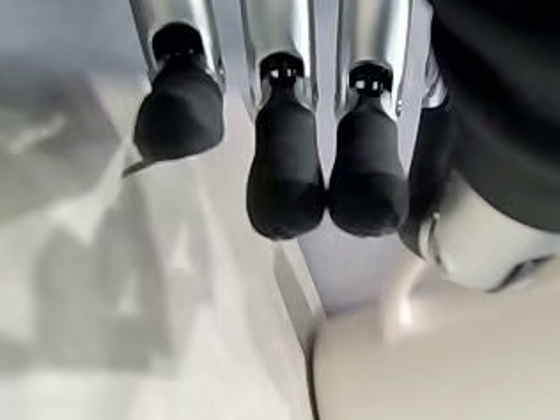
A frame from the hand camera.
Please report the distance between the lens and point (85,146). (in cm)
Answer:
Approx. 14.9 centimetres
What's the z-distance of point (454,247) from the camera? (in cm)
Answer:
Approx. 12.0 centimetres
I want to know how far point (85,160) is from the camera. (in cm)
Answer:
Approx. 14.6 centimetres
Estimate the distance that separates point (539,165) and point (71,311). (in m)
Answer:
Approx. 0.093 metres
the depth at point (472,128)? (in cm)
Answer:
Approx. 8.2 centimetres
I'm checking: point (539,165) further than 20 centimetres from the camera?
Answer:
No
